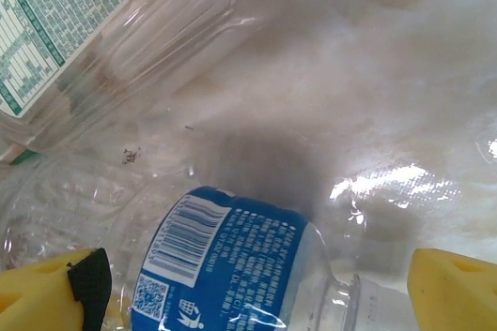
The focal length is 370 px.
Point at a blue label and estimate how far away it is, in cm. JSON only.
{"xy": [213, 278], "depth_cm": 11.0}
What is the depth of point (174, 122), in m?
0.167
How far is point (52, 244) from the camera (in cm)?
22.6
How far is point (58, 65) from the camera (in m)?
0.106
